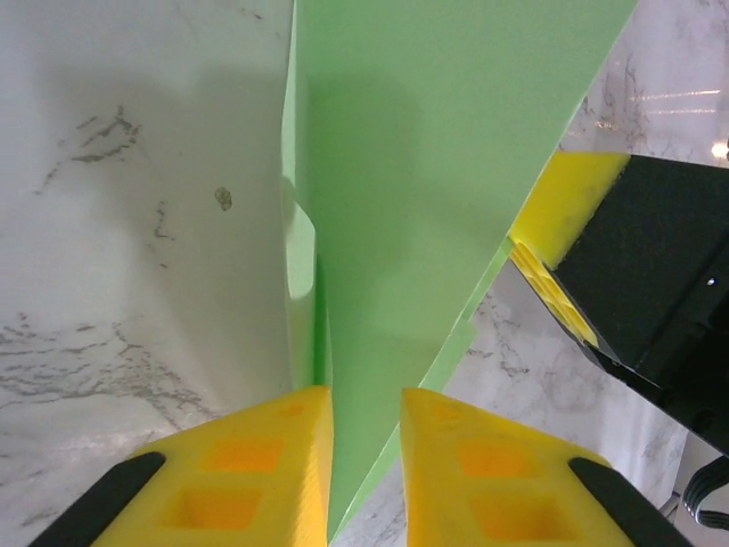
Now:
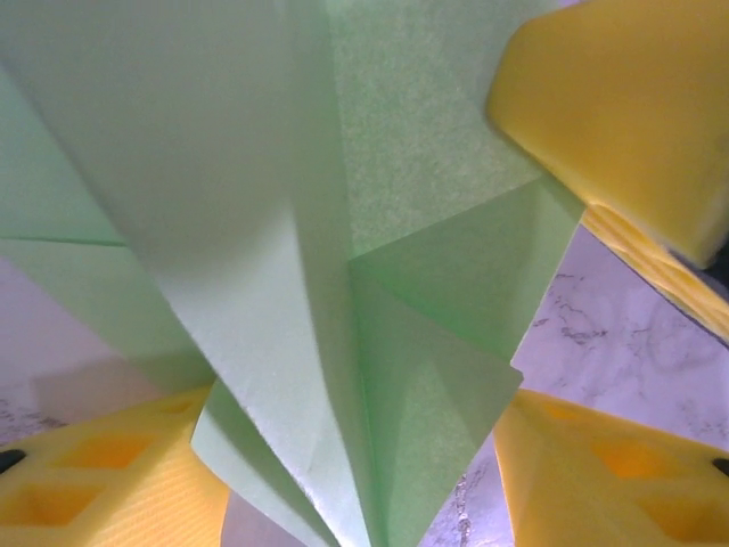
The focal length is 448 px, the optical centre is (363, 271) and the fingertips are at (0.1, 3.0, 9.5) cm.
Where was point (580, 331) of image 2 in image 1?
[512, 366]
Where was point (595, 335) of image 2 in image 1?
[521, 371]
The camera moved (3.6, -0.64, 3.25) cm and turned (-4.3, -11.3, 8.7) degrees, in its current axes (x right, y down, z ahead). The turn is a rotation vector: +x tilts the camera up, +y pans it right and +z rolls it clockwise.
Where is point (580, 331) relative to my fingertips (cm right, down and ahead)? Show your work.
Match in image 1: (512, 366)
Lens distortion: small
Corrected for the turn = (512, 366) rotated by (4.3, 11.3, -8.7) degrees = (627, 306)
Disparity in x = 627 − 580 = 47 px
Pixels from centre = 627 − 363 = 264 px
Depth = (focal length × move right − pixels from centre × move ahead) / disparity = (448 × 3.6 − 264 × 3.25) / 47 = (1612.8 − 858) / 47 = 754.8 / 47 = 16.1 cm
Right of the camera = (x − centre x) × depth / focal length = (580 − 363) × 16.1 / 448 = 7.8 cm
Down from the camera = (y − centre y) × depth / focal length = (331 − 271) × 16.1 / 448 = 2.2 cm
From the fingertips = (right, down, depth) − fingertips = (7.8, 2.2, 16.1) − (0.1, 3.0, 9.5) = (7.7, -0.8, 6.6) cm
Between the fingers? no
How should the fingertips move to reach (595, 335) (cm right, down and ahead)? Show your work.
Match in image 1: (521, 371)
Lens distortion: small
Corrected for the turn = (521, 371) rotated by (4.3, 11.3, -8.7) degrees = (639, 310)
Disparity in x = 639 − 595 = 44 px
Pixels from centre = 639 − 363 = 276 px
Depth = (focal length × move right − pixels from centre × move ahead) / disparity = (448 × 3.6 − 276 × 3.25) / 44 = (1612.8 − 897) / 44 = 715.8 / 44 = 16.3 cm
Right of the camera = (x − centre x) × depth / focal length = (595 − 363) × 16.3 / 448 = 8.4 cm
Down from the camera = (y − centre y) × depth / focal length = (335 − 271) × 16.3 / 448 = 2.3 cm
From the fingertips = (right, down, depth) − fingertips = (8.4, 2.3, 16.3) − (0.1, 3.0, 9.5) = (8.3, -0.7, 6.8) cm
Between the fingers? no
